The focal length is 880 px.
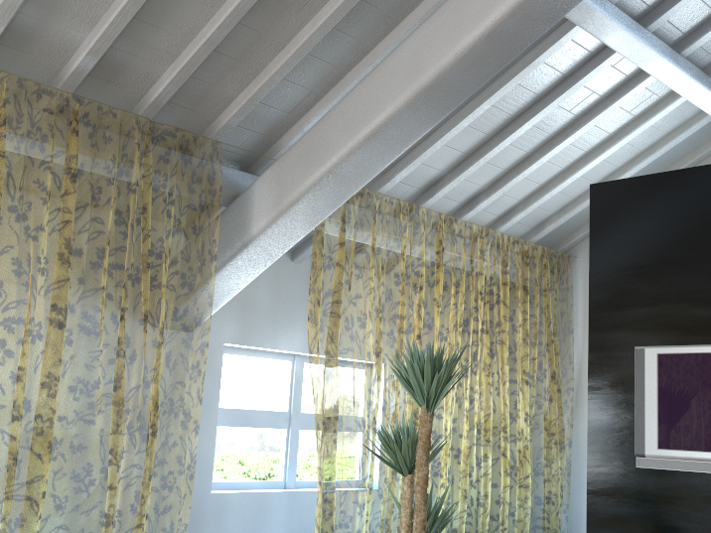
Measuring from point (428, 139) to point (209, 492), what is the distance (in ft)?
8.41

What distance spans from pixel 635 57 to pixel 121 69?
2.71m

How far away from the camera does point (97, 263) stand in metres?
9.69

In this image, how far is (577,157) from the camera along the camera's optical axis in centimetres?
603

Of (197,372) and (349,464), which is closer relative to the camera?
(197,372)

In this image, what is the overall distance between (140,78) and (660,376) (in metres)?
3.06

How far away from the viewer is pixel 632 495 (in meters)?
4.64

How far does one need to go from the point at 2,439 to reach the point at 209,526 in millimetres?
4165

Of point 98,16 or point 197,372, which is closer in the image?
point 98,16

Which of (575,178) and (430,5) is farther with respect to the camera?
(575,178)

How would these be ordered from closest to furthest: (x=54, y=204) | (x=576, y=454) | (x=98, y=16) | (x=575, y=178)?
(x=98, y=16) < (x=575, y=178) < (x=576, y=454) < (x=54, y=204)

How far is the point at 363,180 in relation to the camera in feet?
14.9

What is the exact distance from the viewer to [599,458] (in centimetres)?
482

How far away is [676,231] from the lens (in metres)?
4.70

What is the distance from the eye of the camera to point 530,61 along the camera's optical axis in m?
4.90

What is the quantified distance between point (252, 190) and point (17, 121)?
17.9 feet

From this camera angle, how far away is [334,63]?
4.59 meters

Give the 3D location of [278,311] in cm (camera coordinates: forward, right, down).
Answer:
(600, -52, 30)

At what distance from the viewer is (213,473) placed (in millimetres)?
5715

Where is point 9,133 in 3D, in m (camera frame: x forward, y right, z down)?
(9.13, -3.52, -1.36)

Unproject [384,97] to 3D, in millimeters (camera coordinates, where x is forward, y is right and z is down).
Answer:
(4175, 140, -802)

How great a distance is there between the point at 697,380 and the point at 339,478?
740cm

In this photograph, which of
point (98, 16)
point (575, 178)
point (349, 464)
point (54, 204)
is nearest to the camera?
point (98, 16)
